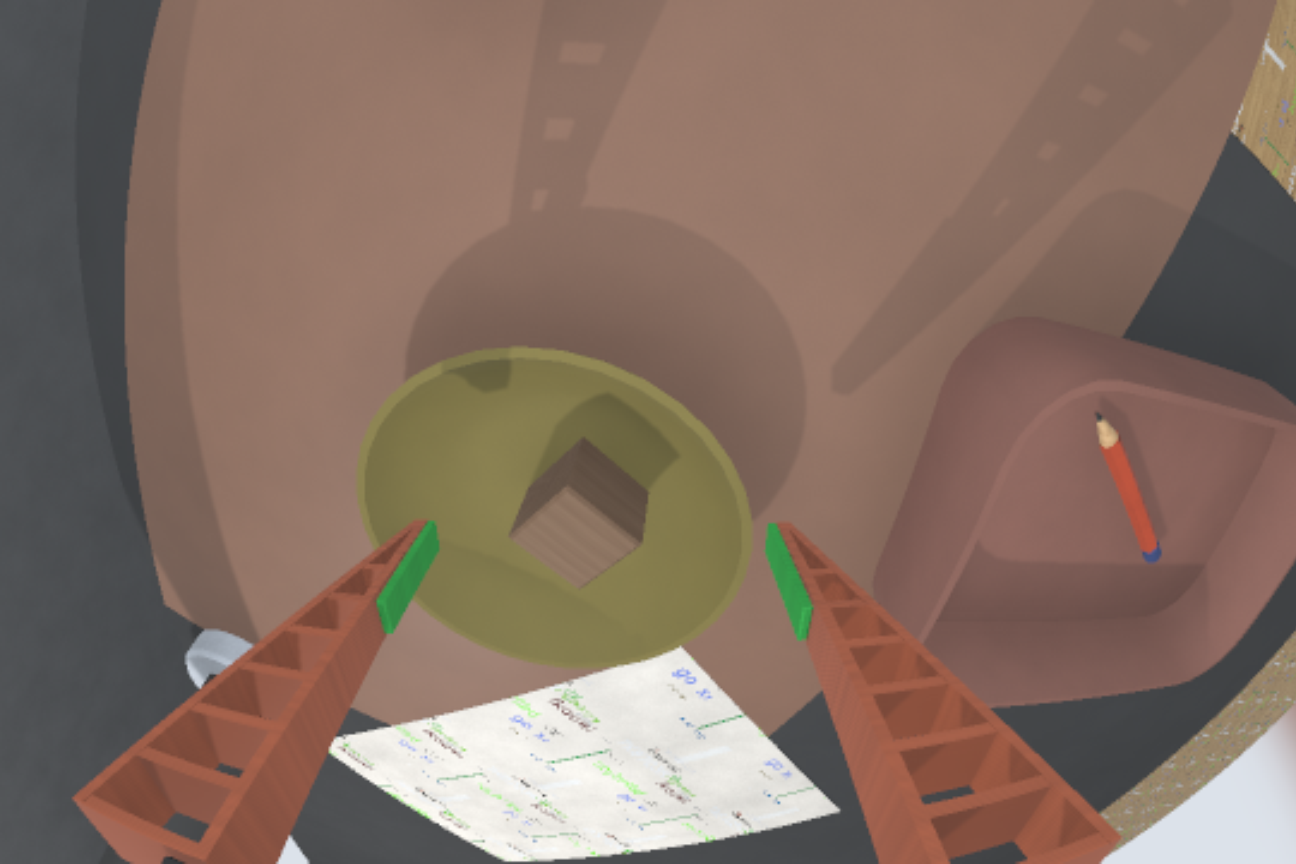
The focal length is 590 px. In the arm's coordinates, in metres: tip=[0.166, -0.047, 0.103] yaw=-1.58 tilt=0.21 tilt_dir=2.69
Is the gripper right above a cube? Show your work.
Cube: at (582, 514)
Going straight down, the gripper lands at: (603, 521)
Offset right in the image ~ -0.006 m
Offset up in the image ~ 0.002 m
Image right, in the arm's axes = (cos(yaw), sin(yaw)) = (cos(-1.58), sin(-1.58)) = (-0.009, -1.000)
Image up, in the arm's axes = (-sin(yaw), cos(yaw)) = (1.000, -0.009)
Move = offset right * image right + offset up * image up = -0.006 * (-0.009, -1.000) + 0.002 * (1.000, -0.009) = (0.002, 0.006) m
Goal = tip + move = (0.166, -0.047) + (0.002, 0.006) = (0.168, -0.041) m
Distance to move = sqrt(0.002**2 + 0.006**2) = 0.006 m
Lined up (within 0.02 m)? 0.006 < 0.02, so yes
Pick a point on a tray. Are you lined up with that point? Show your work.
Tray: at (1071, 524)
Going straight down, the gripper lands at: (603, 521)
Offset right in the image ~ 0.179 m
Offset up in the image ~ -0.020 m
Image right, in the arm's axes = (cos(yaw), sin(yaw)) = (cos(-1.58), sin(-1.58)) = (-0.009, -1.000)
Image up, in the arm's axes = (-sin(yaw), cos(yaw)) = (1.000, -0.009)
Move = offset right * image right + offset up * image up = 0.179 * (-0.009, -1.000) + (-0.020) * (1.000, -0.009) = (-0.022, -0.179) m
Goal = tip + move = (0.166, -0.047) + (-0.022, -0.179) = (0.144, -0.226) m
Distance to move = sqrt((-0.022)**2 + (-0.179)**2) = 0.180 m
Lined up (within 0.02 m)? 0.180 >= 0.02, so no
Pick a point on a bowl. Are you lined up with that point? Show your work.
Bowl: at (500, 450)
Going straight down, the gripper lands at: (603, 521)
Offset right in the image ~ -0.038 m
Offset up in the image ~ 0.004 m
Image right, in the arm's axes = (cos(yaw), sin(yaw)) = (cos(-1.58), sin(-1.58)) = (-0.009, -1.000)
Image up, in the arm's axes = (-sin(yaw), cos(yaw)) = (1.000, -0.009)
Move = offset right * image right + offset up * image up = -0.038 * (-0.009, -1.000) + 0.004 * (1.000, -0.009) = (0.004, 0.038) m
Goal = tip + move = (0.166, -0.047) + (0.004, 0.038) = (0.170, -0.009) m
Distance to move = sqrt(0.004**2 + 0.038**2) = 0.038 m
Lined up (within 0.02 m)? 0.038 >= 0.02, so no
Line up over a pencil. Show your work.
Pencil: at (1129, 490)
Going straight down, the gripper lands at: (603, 521)
Offset right in the image ~ 0.194 m
Offset up in the image ~ 0.002 m
Image right, in the arm's axes = (cos(yaw), sin(yaw)) = (cos(-1.58), sin(-1.58)) = (-0.009, -1.000)
Image up, in the arm's axes = (-sin(yaw), cos(yaw)) = (1.000, -0.009)
Move = offset right * image right + offset up * image up = 0.194 * (-0.009, -1.000) + 0.002 * (1.000, -0.009) = (0.000, -0.194) m
Goal = tip + move = (0.166, -0.047) + (0.000, -0.194) = (0.166, -0.241) m
Distance to move = sqrt(0.000**2 + (-0.194)**2) = 0.194 m
Lined up before the move (within 0.02 m)? 0.194 >= 0.02, so no
